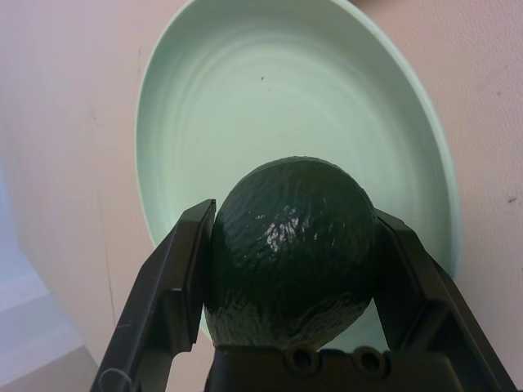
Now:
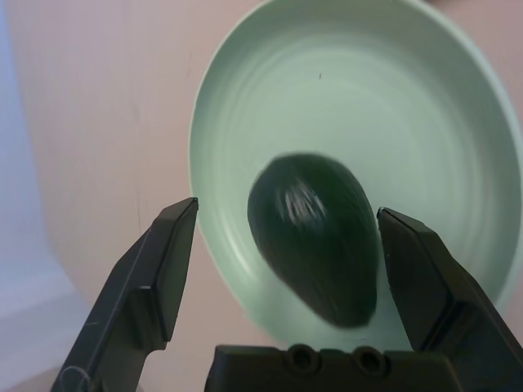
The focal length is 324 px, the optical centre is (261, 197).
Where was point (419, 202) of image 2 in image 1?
hidden
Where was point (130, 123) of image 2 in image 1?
[90, 123]
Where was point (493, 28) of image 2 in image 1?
[421, 32]
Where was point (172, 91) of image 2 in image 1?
[126, 90]
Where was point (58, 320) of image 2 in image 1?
[34, 322]
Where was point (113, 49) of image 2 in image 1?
[69, 45]
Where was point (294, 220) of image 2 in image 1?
moved
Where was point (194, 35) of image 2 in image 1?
[142, 32]
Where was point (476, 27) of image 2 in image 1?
[406, 30]
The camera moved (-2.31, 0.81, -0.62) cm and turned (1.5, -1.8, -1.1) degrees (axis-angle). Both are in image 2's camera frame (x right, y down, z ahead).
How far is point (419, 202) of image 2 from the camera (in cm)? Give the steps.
Match in image 1: hidden, so can't triangulate
Depth: about 13.8 cm
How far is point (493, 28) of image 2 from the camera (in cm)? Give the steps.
Match in image 1: (421, 32)
Lens distortion: small
Without the rotation = (421, 32) rotated by (-1.5, 1.8, 1.1) degrees = (435, 43)
Parallax in x = 435 - 493 = -58 px
Pixels from centre = 435 - 261 = 174 px
Depth = (focal length * move right - pixels from centre * move ahead) / parallax = (324 * (-2.31) - 174 * (-0.62)) / (-58) = (-748.44 - (-107.88)) / (-58) = -640.56 / (-58) = 11.0 cm
